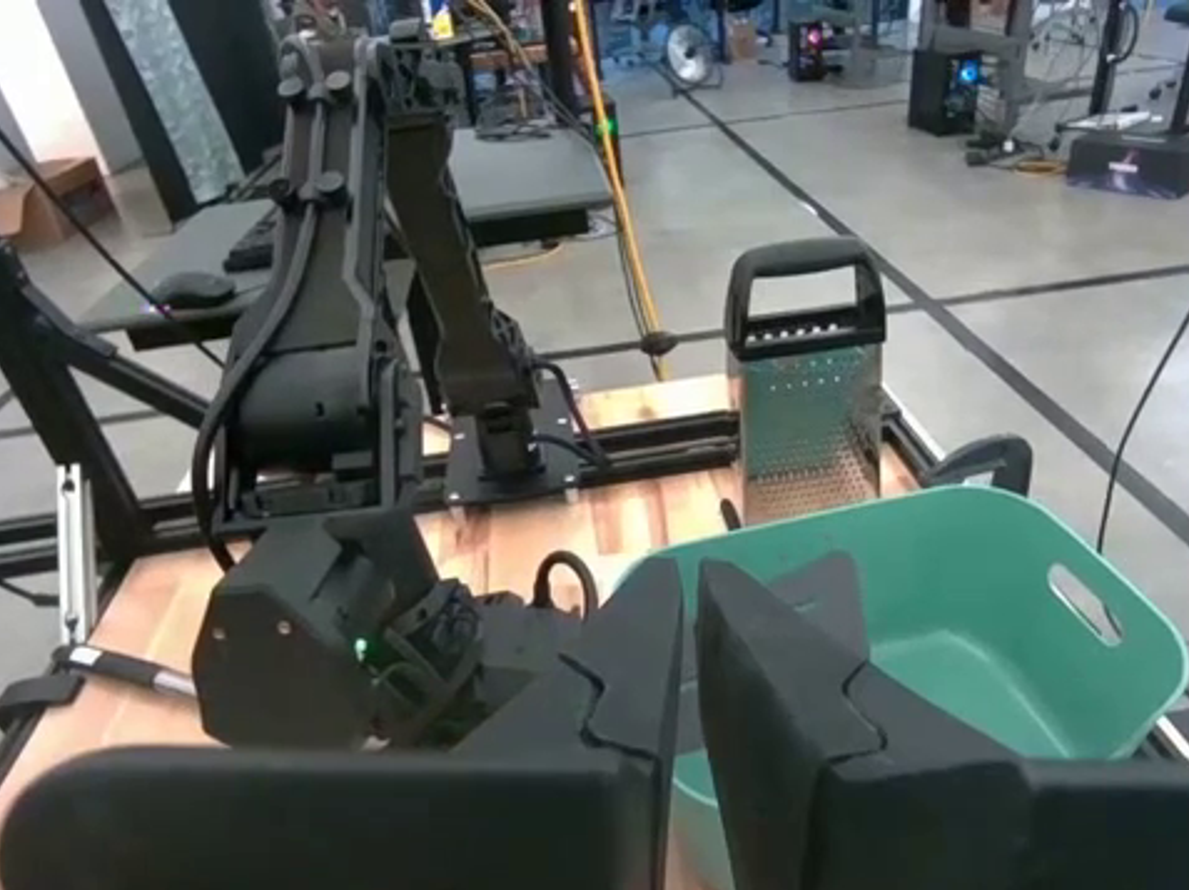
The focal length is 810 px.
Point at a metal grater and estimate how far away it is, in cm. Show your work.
Position in the image: (803, 352)
Edge pixels: (732, 385), (879, 375)
Apparent size = √((879 - 732)² + (385 - 375)²) = 147 px
Actual size ≈ 11.3 cm
Depth = focal length · actual size / apparent size = 810 · 11.3 / 147 = 62.3 cm
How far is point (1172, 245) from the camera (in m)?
3.261
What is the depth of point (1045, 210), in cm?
374.8
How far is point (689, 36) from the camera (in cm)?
674.1
